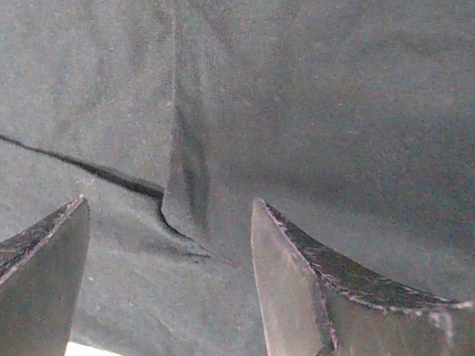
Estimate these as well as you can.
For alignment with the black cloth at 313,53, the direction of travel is right.
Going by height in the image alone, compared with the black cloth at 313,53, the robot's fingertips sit lower.
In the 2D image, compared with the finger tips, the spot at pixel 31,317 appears lower.
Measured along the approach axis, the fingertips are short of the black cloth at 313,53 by 4.0cm.
